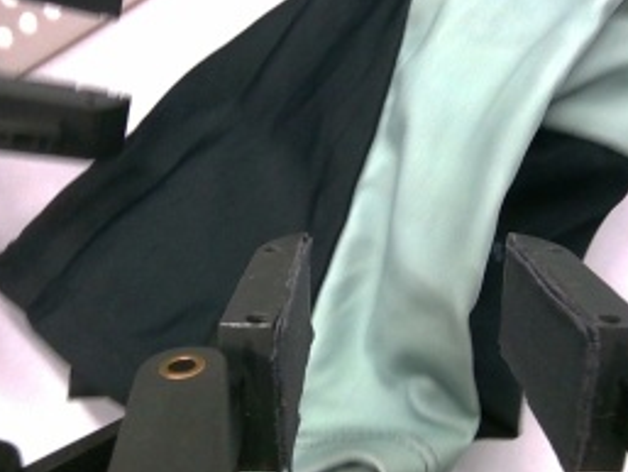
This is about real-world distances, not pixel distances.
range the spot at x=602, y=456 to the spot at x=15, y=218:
24.7 cm
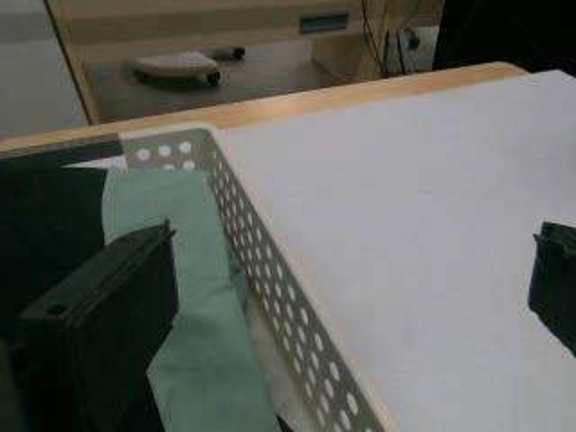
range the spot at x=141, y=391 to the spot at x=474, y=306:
22.2 cm
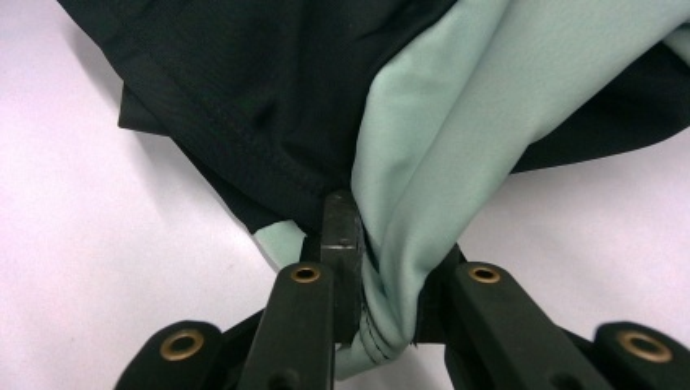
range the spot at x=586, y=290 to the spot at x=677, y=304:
2.9 cm
